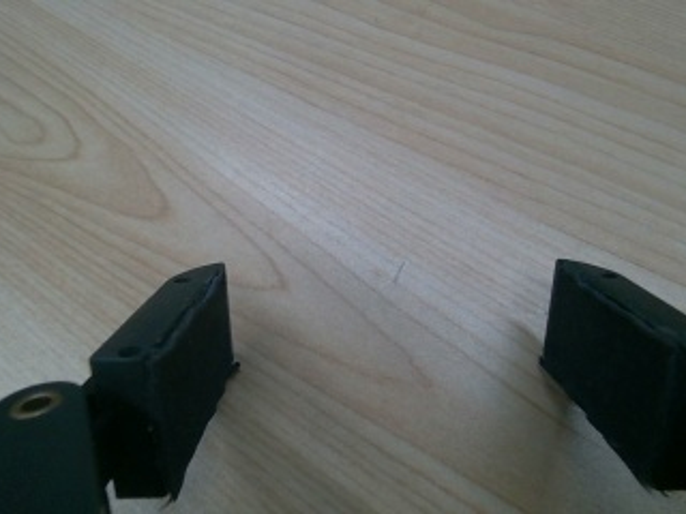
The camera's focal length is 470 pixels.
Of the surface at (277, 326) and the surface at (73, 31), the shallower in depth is the surface at (277, 326).
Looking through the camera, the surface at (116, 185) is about 131 millimeters away.
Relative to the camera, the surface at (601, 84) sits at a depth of 150 millimeters.
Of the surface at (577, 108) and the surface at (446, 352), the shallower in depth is the surface at (446, 352).
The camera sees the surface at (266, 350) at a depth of 107 millimeters.
